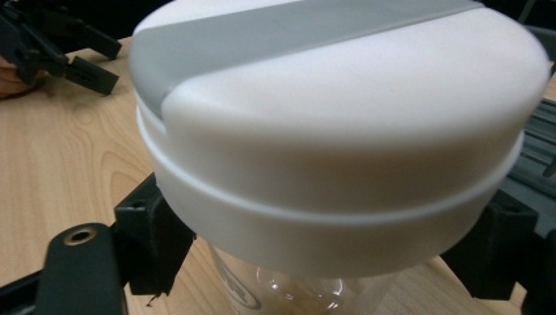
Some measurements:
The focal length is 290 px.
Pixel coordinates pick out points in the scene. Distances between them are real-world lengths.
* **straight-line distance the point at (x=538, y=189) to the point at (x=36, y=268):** 28cm.
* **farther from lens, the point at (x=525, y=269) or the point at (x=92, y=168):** The point at (x=92, y=168).
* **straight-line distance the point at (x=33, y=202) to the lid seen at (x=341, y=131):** 24cm.
